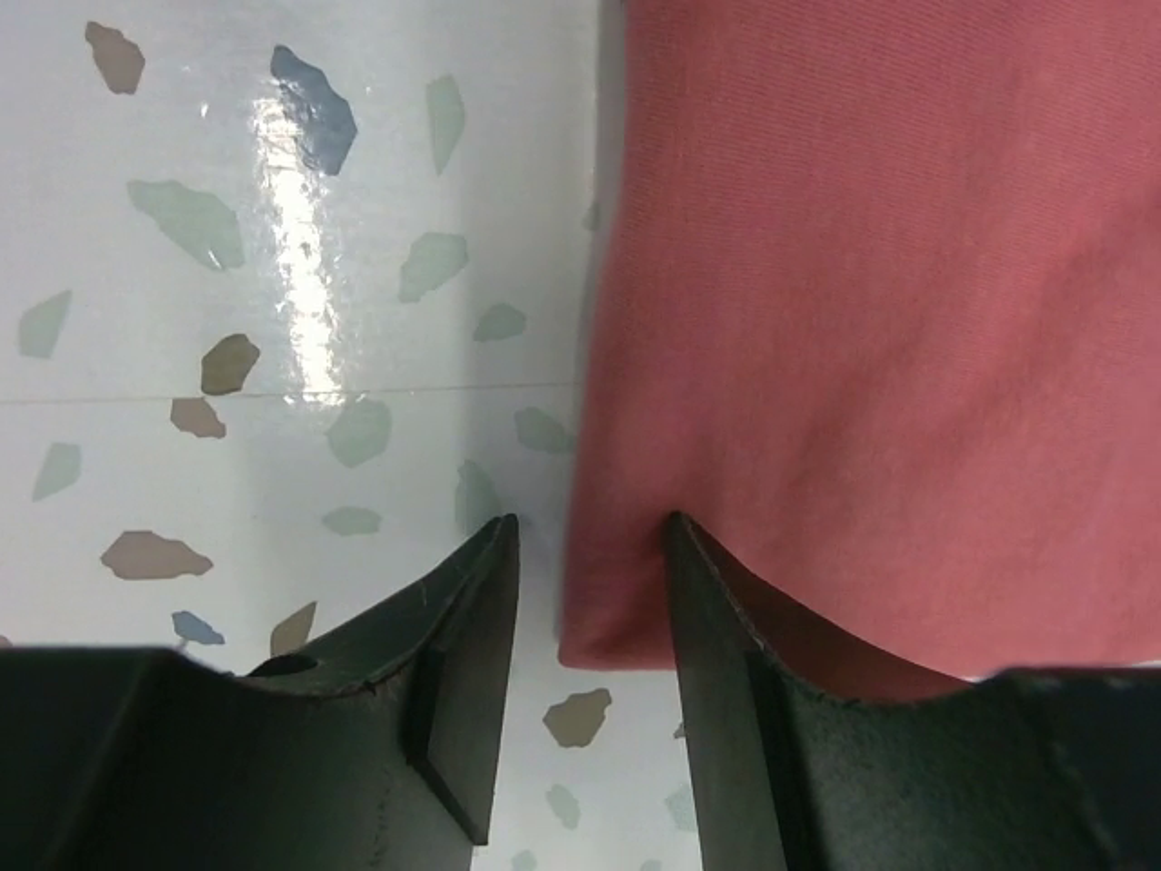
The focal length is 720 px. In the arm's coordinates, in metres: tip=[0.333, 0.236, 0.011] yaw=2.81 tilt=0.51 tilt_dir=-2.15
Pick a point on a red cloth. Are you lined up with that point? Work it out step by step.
Red cloth: at (877, 358)
Where the gripper would land: (587, 528)
Gap right in the image ≈ 0.057 m
Gap up in the image ≈ 0.037 m
Image right, in the arm's axes = (cos(yaw), sin(yaw)) = (cos(2.81), sin(2.81)) = (-0.946, 0.326)
Image up, in the arm's axes = (-sin(yaw), cos(yaw)) = (-0.326, -0.946)
Move = gap right · image right + gap up · image up = 0.057 · (-0.946, 0.326) + 0.037 · (-0.326, -0.946) = (-0.066, -0.016) m
New position = tip + move = (0.333, 0.236) + (-0.066, -0.016) = (0.267, 0.220) m
Length of the move = √((-0.066)² + (-0.016)²) = 0.068 m
Lined up (within 0.02 m)? 0.068 ≥ 0.02, so no
